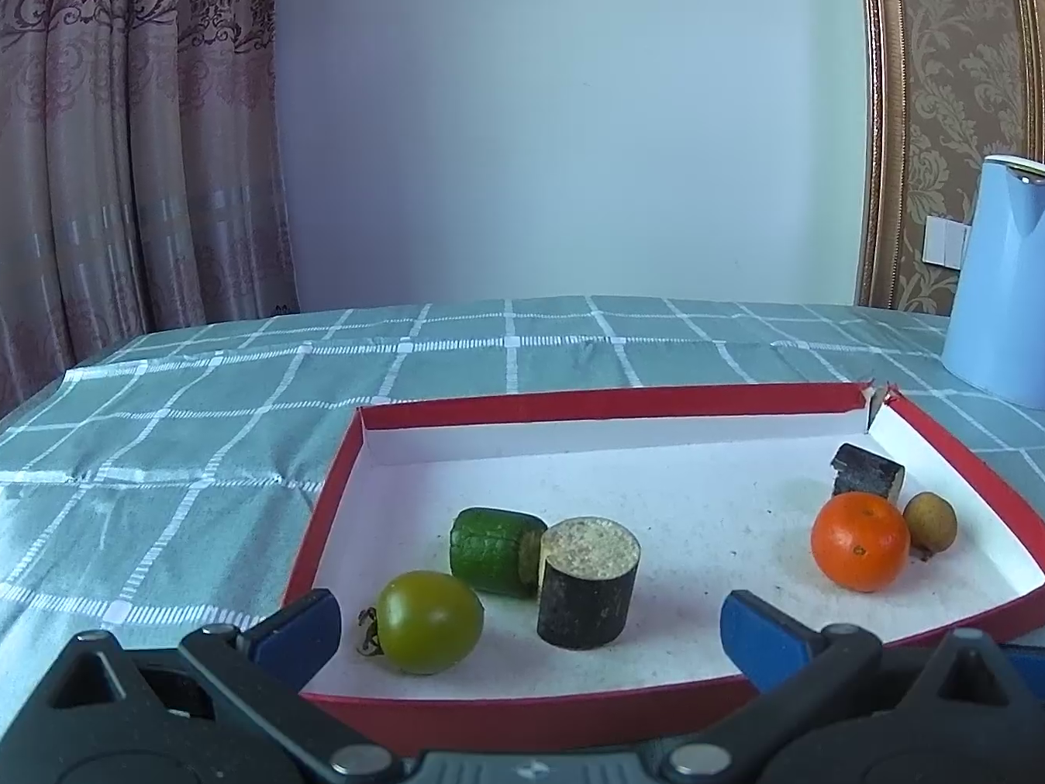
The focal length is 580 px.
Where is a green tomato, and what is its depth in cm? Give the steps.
Pixel: (430, 620)
Edges: (377, 600), (473, 648)
Size in pixels = √((473 − 377)² + (648 − 600)²) = 107 px
True size ≈ 3.5 cm
Distance from the camera = focal length × true size ÷ size in pixels = 580 × 3.5 ÷ 107 = 19.0 cm
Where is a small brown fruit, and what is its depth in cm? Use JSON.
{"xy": [930, 519], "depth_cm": 22.0}
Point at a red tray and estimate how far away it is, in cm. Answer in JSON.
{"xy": [518, 720], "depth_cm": 14.3}
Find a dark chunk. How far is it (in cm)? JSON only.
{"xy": [868, 469], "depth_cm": 23.9}
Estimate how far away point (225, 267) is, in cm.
105.3
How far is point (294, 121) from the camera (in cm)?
105.7
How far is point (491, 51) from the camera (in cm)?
93.4
